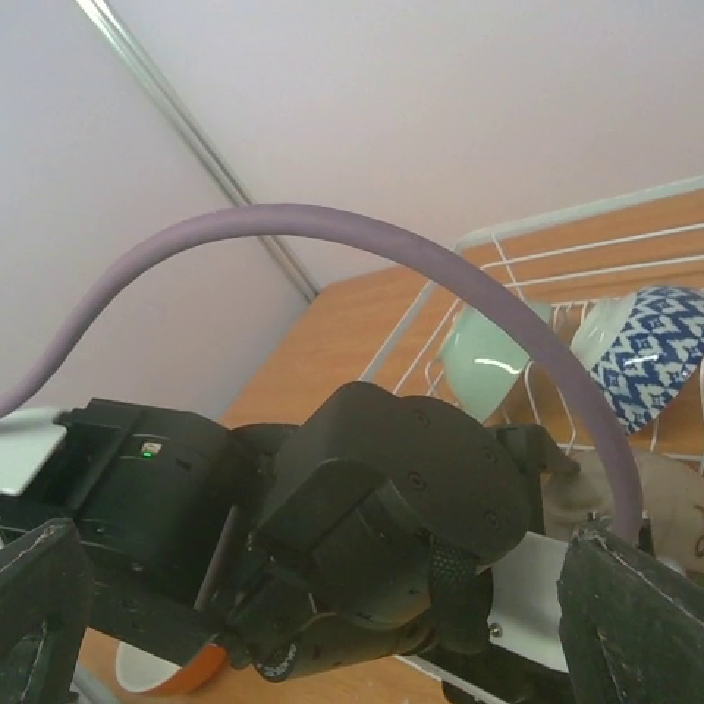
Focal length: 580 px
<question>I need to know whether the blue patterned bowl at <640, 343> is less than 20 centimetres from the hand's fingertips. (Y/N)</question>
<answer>N.</answer>
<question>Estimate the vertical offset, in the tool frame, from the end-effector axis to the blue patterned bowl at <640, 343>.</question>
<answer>Down by 8.3 centimetres.</answer>
